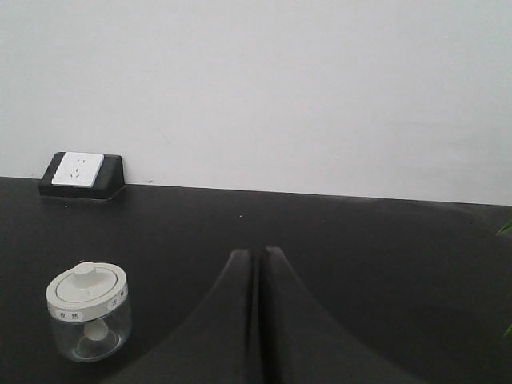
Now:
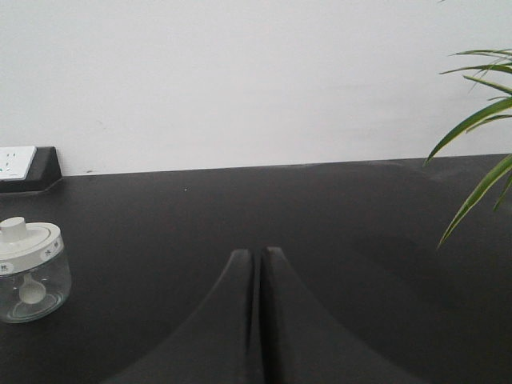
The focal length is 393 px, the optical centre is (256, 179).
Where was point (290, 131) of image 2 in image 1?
[351, 163]
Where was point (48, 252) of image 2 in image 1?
[114, 302]
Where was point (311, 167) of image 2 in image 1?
[370, 202]
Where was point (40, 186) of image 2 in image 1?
[105, 194]
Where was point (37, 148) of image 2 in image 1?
[104, 156]
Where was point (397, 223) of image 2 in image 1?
[460, 292]
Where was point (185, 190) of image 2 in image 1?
[240, 216]
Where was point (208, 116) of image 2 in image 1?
[269, 140]
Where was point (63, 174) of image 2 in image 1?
[126, 182]
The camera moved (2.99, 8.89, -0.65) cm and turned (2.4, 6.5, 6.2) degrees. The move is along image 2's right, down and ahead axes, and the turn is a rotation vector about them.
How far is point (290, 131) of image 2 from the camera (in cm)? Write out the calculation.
In image 1: (351, 163)
Lens distortion: small
With the camera's turn undone = (351, 163) rotated by (-2.4, -6.5, -6.2) degrees = (304, 172)
Parallax in y = 172 - 131 = 41 px
Pixels from centre = 172 - 179 = -7 px
Depth = (focal length · move down - pixels from centre · move ahead) / parallax = (393 · 8.89 - (-7) · (-0.65)) / 41 = (3493.77 - 4.55) / 41 = 3489.22 / 41 = 85.1 cm
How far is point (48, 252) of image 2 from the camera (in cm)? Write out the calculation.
In image 1: (114, 302)
Lens distortion: small
With the camera's turn undone = (114, 302) rotated by (-2.4, -6.5, -6.2) degrees = (75, 345)
Parallax in y = 345 - 252 = 93 px
Pixels from centre = 345 - 179 = 166 px
Depth = (focal length · move down - pixels from centre · move ahead) / parallax = (393 · 8.89 - 166 · (-0.65)) / 93 = (3493.77 - (-107.9)) / 93 = 3601.67 / 93 = 38.7 cm
